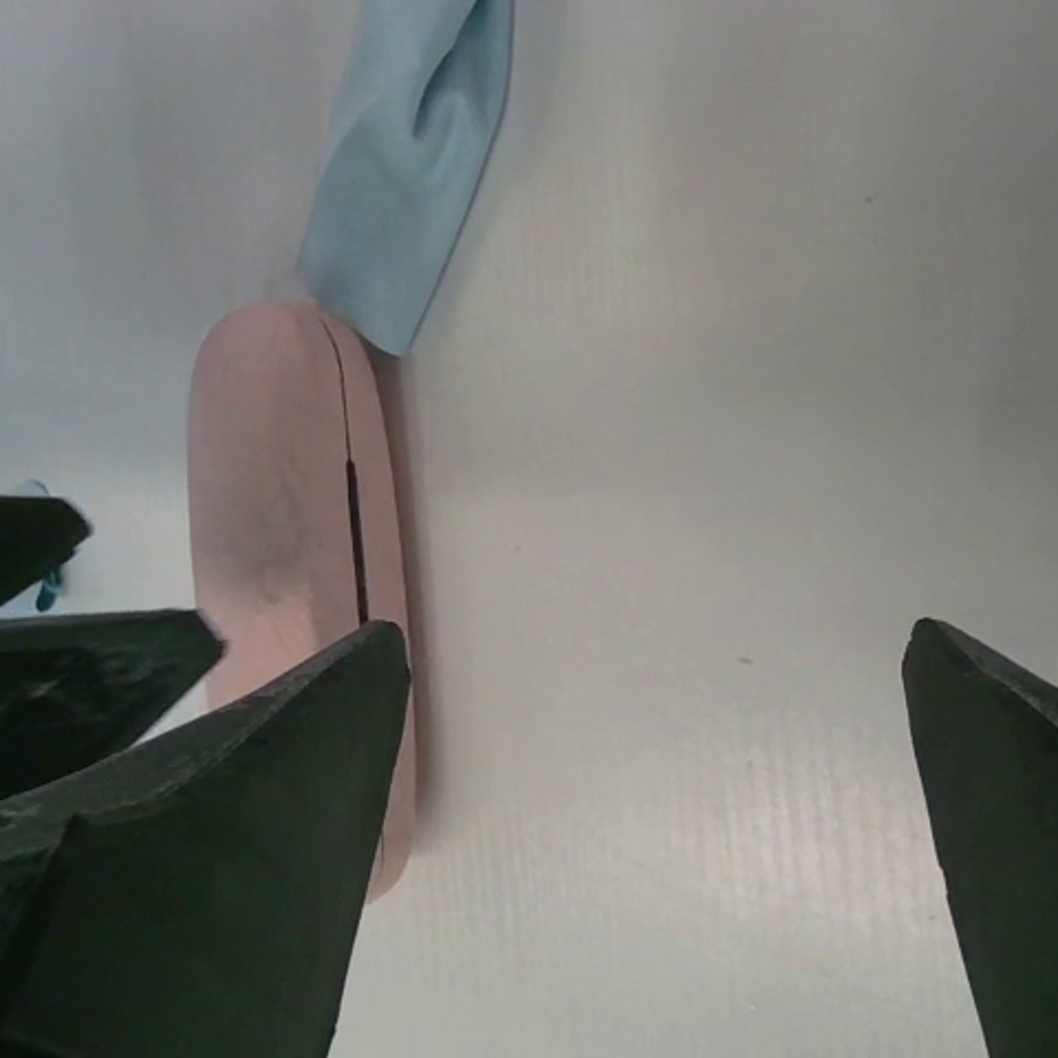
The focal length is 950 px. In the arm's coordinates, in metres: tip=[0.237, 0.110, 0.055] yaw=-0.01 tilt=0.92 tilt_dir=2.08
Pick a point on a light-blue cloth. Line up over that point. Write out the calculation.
Light-blue cloth: pixel (415, 115)
Where the gripper would land: (794, 586)
Error right in the image ≈ -0.088 m
Error up in the image ≈ 0.101 m
Image right, in the arm's axes = (cos(yaw), sin(yaw)) = (cos(-0.01), sin(-0.01)) = (1.000, -0.010)
Image up, in the arm's axes = (-sin(yaw), cos(yaw)) = (0.010, 1.000)
Move = error right × image right + error up × image up = -0.088 × (1.000, -0.010) + 0.101 × (0.010, 1.000) = (-0.087, 0.102) m
Target = tip + move = (0.237, 0.110) + (-0.087, 0.102) = (0.150, 0.212) m
Distance to move = √((-0.087)² + 0.102²) = 0.134 m
Already lined up (within 0.02 m)? 0.134 ≥ 0.02, so no
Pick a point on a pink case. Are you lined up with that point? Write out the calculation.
Pink case: pixel (298, 574)
Where the gripper would land: (794, 586)
Error right in the image ≈ -0.112 m
Error up in the image ≈ -0.003 m
Image right, in the arm's axes = (cos(yaw), sin(yaw)) = (cos(-0.01), sin(-0.01)) = (1.000, -0.010)
Image up, in the arm's axes = (-sin(yaw), cos(yaw)) = (0.010, 1.000)
Move = error right × image right + error up × image up = -0.112 × (1.000, -0.010) + (-0.003) × (0.010, 1.000) = (-0.112, -0.002) m
Target = tip + move = (0.237, 0.110) + (-0.112, -0.002) = (0.125, 0.108) m
Distance to move = √((-0.112)² + (-0.002)²) = 0.112 m
Lined up (within 0.02 m)? 0.112 ≥ 0.02, so no
